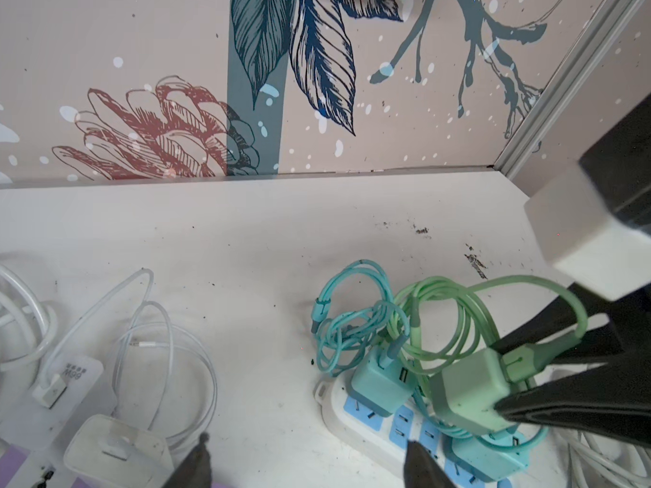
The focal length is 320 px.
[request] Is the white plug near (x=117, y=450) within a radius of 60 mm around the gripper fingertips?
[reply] no
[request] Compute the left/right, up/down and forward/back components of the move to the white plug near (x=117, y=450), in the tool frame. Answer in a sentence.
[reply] It's 95 mm left, 61 mm down and 45 mm forward.
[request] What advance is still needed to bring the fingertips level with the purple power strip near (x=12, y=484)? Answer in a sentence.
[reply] I'd say 55 mm.
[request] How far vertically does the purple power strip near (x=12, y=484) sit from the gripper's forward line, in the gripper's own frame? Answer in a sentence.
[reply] Move 103 mm down.
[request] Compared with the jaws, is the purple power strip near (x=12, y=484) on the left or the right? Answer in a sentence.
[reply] Pretty sure it's left.
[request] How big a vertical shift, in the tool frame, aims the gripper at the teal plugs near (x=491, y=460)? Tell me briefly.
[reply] 133 mm down relative to the gripper axis.
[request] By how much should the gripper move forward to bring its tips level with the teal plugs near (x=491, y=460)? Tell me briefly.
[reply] About 89 mm, forward only.
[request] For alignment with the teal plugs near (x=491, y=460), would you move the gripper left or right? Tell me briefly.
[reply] Hmm, right.
